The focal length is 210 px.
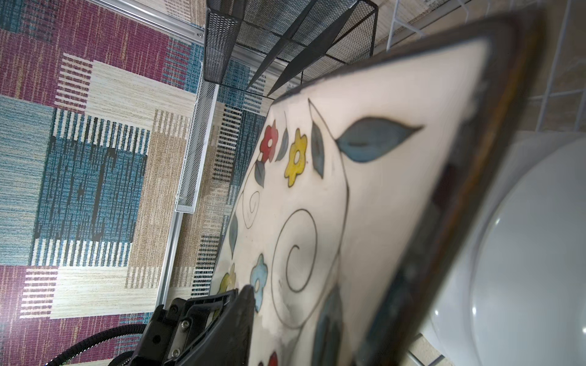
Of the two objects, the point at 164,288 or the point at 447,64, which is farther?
the point at 164,288

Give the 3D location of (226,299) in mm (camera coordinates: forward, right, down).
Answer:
(174, -53, 94)

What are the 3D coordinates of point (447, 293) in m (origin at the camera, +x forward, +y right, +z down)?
(0.142, 0.109, 0.073)

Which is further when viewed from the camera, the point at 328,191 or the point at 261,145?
the point at 261,145

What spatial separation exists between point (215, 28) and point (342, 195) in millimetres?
367

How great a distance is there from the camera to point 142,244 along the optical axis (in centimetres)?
64.0

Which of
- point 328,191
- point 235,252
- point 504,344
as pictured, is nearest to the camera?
point 328,191

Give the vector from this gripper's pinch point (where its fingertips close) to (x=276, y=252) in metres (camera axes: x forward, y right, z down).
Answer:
(0.026, -0.007, -0.011)

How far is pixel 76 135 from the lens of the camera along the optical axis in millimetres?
555

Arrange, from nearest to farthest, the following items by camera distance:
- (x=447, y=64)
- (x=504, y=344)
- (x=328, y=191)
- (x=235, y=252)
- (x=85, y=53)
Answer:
(x=447, y=64)
(x=328, y=191)
(x=504, y=344)
(x=235, y=252)
(x=85, y=53)

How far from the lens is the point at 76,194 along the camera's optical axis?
0.565 m

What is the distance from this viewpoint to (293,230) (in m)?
0.109

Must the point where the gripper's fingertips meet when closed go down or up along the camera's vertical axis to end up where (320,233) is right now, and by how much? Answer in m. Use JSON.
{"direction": "up", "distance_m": 0.029}

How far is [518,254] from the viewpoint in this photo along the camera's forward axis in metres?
0.115

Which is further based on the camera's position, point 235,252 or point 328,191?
point 235,252

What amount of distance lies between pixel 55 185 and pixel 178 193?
29.4 cm

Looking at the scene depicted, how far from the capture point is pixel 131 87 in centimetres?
59.5

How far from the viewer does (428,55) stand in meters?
0.048

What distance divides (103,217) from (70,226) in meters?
0.075

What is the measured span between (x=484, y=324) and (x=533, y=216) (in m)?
0.065

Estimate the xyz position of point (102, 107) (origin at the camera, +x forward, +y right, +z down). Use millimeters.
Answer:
(572, -523, -191)

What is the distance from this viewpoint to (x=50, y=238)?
0.551 metres

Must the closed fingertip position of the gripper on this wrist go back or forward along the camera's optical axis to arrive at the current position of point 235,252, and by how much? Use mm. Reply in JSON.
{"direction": "forward", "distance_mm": 96}

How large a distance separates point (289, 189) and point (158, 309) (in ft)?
0.608

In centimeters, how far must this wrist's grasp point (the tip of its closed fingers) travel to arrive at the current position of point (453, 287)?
12.2

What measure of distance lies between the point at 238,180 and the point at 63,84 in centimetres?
51.3

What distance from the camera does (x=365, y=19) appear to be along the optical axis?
423mm
